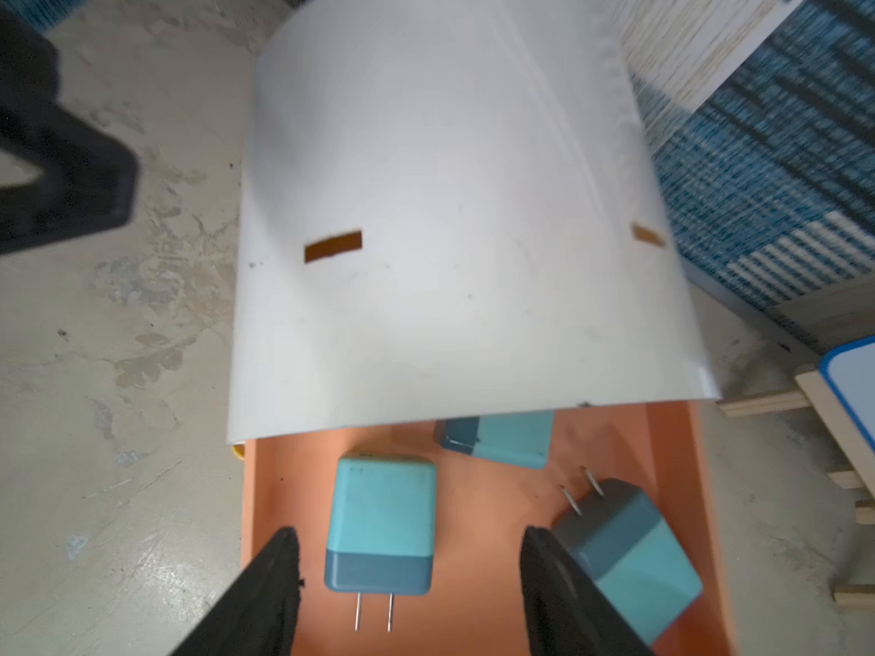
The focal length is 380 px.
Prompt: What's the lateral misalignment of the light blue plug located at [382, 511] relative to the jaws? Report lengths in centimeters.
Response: 1.3 cm left.

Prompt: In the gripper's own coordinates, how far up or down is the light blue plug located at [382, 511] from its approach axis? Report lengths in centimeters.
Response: 3.5 cm down.

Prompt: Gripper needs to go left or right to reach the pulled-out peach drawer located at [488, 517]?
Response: Right.

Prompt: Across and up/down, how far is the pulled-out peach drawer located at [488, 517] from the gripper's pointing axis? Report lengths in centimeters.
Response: 3.3 cm right / 5.9 cm down.

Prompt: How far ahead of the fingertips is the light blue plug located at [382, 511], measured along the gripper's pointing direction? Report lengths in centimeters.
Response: 4.1 cm.

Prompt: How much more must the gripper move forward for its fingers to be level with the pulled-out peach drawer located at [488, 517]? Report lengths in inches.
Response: 2.3 in.

